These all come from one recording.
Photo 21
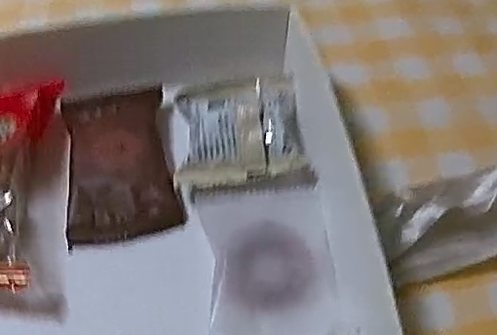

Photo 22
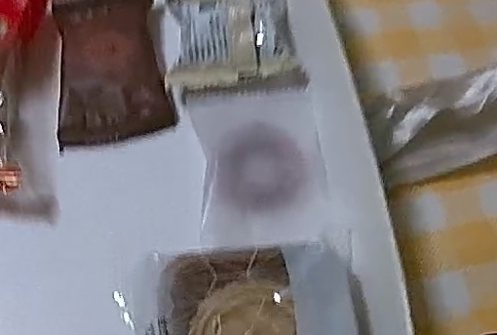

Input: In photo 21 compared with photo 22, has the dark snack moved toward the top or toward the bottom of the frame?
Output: toward the bottom
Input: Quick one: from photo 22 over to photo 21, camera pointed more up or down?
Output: up
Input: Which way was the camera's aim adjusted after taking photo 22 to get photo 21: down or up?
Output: up
